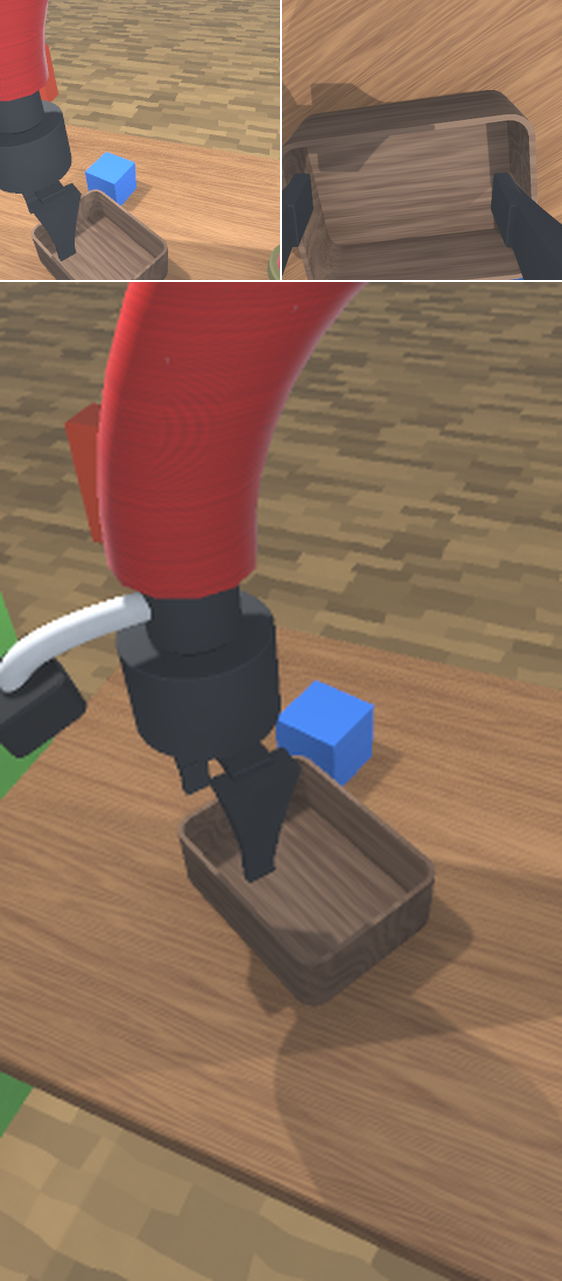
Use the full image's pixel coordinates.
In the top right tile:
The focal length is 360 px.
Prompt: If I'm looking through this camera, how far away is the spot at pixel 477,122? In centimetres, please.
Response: 21.8 cm

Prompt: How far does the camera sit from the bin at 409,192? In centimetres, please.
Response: 29.4 cm

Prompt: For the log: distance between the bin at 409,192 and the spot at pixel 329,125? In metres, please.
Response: 0.092 m

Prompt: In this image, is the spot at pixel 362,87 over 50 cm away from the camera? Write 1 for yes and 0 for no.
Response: 0

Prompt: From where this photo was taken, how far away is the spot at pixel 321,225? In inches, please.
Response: 11.4 in

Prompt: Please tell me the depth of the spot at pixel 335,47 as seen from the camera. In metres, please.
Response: 0.249 m

